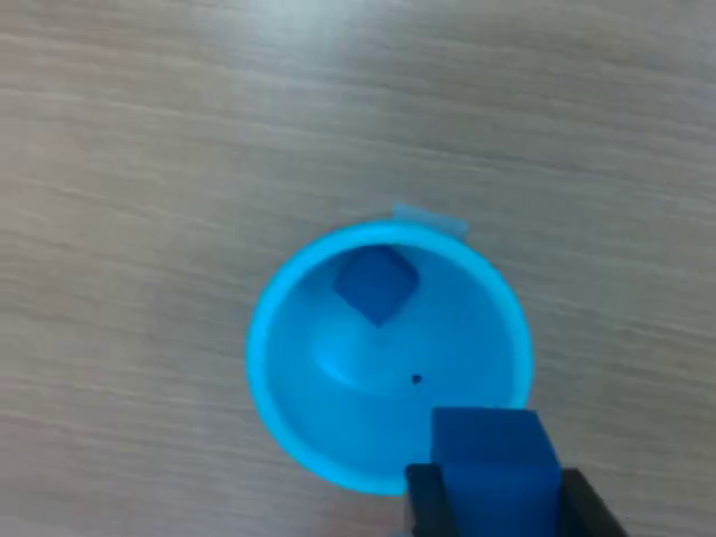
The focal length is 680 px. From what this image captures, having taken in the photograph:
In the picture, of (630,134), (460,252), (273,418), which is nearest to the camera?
(460,252)

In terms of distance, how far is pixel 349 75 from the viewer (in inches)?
11.31

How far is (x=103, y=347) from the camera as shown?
1.061 feet

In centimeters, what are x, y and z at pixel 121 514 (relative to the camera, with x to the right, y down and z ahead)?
(-11.7, 12.1, 34.4)

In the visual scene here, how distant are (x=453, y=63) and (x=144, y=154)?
138mm

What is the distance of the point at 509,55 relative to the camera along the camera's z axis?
28.1cm

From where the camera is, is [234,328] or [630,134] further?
[234,328]

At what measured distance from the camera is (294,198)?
30.1cm

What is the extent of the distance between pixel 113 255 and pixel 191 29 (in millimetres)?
106

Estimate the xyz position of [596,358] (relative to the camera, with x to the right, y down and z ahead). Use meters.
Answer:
(0.108, 0.039, 0.309)

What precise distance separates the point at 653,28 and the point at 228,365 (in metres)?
0.232

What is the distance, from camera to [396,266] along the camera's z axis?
11.17 inches

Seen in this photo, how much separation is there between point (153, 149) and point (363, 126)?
92 mm

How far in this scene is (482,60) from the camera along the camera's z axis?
282 millimetres

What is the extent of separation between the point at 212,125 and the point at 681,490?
270mm

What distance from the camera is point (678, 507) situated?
12.70 inches

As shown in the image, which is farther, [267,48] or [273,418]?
[267,48]

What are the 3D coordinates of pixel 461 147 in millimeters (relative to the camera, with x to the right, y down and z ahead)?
(44, -53, 291)

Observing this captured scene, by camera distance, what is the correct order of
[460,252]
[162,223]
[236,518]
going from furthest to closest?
[236,518], [162,223], [460,252]

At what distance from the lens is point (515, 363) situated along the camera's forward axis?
0.775ft

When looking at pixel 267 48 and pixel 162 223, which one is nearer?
pixel 267 48

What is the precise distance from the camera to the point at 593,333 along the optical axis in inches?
12.05

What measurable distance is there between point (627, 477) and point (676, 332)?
0.237 ft
